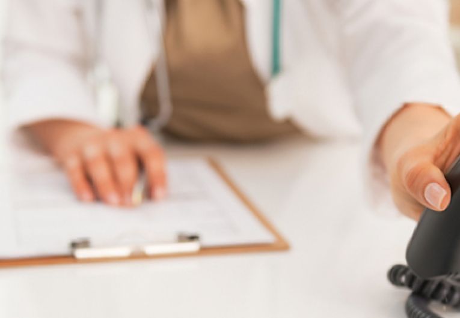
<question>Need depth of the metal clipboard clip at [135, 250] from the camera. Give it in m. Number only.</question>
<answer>0.998</answer>
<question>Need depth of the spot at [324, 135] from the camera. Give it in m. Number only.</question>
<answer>1.453</answer>
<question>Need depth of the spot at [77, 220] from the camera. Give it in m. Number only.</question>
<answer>1.064</answer>
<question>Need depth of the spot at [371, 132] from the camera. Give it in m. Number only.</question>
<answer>1.056</answer>
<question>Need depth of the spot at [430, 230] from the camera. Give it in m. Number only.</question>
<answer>0.862</answer>
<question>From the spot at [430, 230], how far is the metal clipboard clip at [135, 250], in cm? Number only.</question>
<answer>28.5</answer>
